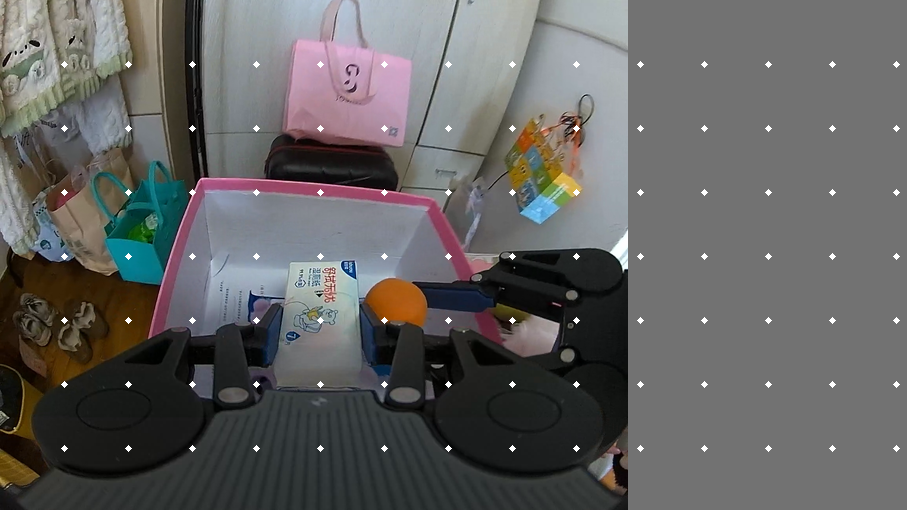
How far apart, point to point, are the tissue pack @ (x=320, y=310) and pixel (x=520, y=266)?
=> around 12.4 centimeters
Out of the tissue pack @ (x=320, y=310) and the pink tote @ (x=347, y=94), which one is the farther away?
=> the pink tote
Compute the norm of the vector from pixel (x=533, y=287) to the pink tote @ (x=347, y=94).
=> around 69.1 centimeters
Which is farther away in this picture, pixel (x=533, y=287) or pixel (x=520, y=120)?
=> pixel (x=520, y=120)
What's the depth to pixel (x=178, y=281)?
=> around 17.1 centimeters
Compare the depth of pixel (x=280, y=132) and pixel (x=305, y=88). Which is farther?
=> pixel (x=280, y=132)
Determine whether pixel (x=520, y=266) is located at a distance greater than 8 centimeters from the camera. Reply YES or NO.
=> YES
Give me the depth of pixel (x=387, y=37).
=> around 67.2 centimeters
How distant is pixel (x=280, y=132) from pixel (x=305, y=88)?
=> around 21.7 centimeters
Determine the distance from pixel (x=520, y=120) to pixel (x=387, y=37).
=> around 58.0 centimeters
